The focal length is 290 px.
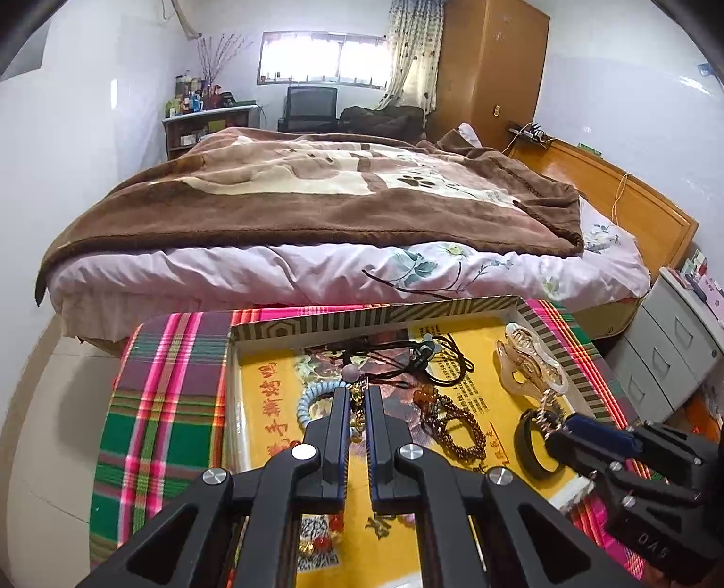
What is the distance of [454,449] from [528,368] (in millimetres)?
105

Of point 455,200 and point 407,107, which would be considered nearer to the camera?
point 455,200

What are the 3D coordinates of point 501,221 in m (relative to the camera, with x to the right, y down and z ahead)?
(0.431, -0.232, 0.809)

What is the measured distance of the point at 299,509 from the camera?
62mm

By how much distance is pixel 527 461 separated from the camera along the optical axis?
0.587 feet

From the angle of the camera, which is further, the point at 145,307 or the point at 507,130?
the point at 507,130

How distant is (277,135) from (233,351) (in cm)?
167.5

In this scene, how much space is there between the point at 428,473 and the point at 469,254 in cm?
55.4

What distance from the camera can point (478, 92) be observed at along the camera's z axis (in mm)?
1532

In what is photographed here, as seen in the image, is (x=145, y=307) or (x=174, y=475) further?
(x=145, y=307)

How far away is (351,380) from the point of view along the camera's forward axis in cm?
23.1

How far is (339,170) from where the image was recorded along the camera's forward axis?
903mm

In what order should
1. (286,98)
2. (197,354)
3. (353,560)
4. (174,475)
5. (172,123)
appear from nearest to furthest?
1. (353,560)
2. (174,475)
3. (197,354)
4. (172,123)
5. (286,98)

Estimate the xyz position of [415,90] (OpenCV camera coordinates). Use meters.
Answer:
(0.476, -1.825, 2.092)

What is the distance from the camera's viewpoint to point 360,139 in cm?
158.5

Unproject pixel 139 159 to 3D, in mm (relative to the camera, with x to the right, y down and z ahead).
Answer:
(-1472, -950, 1362)

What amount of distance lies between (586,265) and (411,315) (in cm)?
74.5

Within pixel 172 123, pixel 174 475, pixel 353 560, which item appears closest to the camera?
pixel 353 560

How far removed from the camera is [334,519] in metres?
0.142

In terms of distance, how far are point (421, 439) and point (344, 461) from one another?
15.0 cm

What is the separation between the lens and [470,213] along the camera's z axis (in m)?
0.808

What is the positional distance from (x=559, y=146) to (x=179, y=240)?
202.9 cm

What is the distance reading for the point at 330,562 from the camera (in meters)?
0.121
